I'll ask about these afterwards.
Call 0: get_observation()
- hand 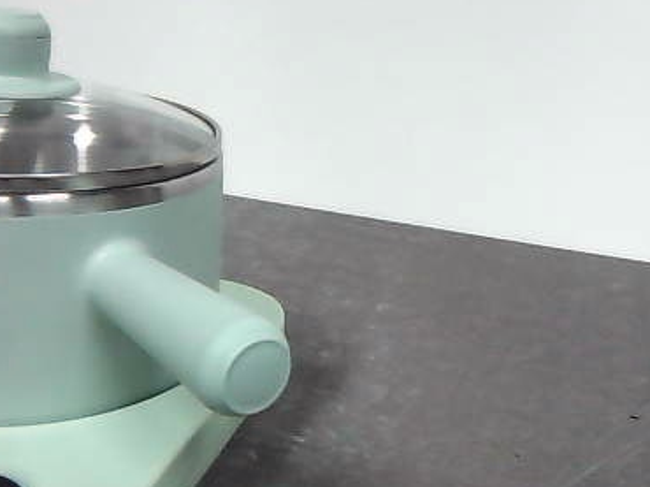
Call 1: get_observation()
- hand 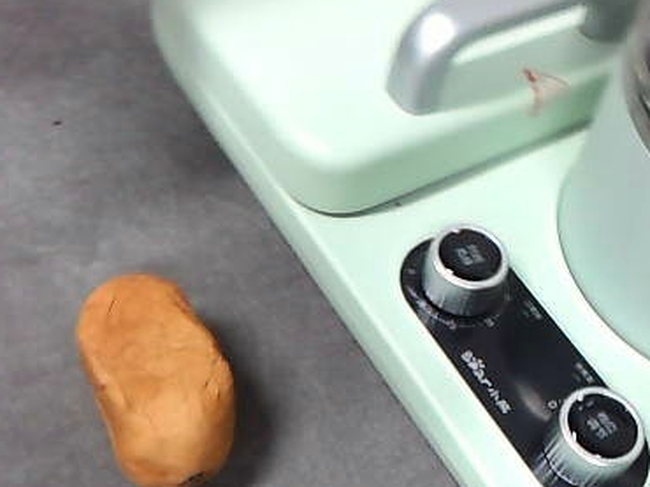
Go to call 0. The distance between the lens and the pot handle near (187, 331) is 241 mm.
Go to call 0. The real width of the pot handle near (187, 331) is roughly 29 mm.
